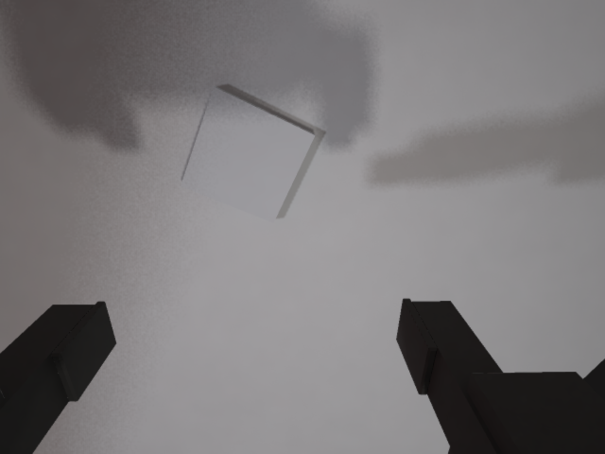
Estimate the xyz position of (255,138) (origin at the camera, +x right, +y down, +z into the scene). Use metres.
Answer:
(-0.023, -0.044, 0.164)

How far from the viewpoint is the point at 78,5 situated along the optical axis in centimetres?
14.2

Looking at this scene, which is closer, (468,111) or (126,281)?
(468,111)

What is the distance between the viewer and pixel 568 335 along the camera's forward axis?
244 mm

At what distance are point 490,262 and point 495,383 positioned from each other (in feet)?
0.562

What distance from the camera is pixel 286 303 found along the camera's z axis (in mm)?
216

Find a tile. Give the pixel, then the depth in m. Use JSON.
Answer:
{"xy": [246, 156], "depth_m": 0.168}

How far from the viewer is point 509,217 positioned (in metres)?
0.198

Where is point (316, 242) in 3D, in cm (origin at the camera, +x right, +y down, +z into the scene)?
(0.8, 0.9, 19.8)

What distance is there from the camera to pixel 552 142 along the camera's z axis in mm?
180

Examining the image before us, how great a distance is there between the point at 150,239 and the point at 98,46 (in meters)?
0.098

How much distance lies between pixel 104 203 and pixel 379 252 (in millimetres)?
160

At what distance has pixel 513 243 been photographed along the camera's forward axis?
207 millimetres

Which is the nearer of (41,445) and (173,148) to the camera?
(173,148)

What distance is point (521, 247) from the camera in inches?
8.20

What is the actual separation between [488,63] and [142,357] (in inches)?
10.73

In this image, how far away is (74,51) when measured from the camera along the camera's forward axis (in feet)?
0.488

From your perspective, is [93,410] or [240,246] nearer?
[240,246]
